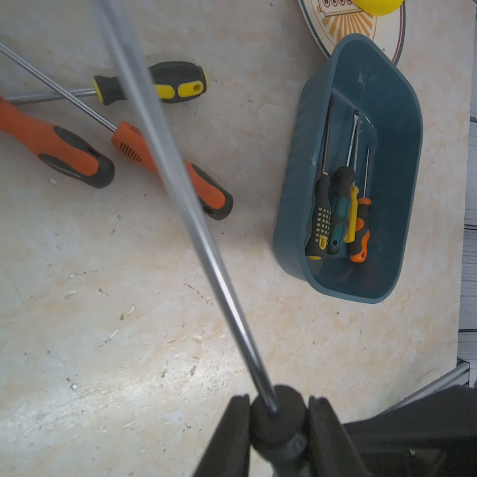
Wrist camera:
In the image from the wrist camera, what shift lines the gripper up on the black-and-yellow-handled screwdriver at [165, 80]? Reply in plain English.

Go 79 mm left and 104 mm up.

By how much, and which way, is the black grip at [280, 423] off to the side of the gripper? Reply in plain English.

Maybe 3 mm right.

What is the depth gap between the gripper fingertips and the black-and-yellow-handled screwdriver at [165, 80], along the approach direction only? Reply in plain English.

173 mm or so.

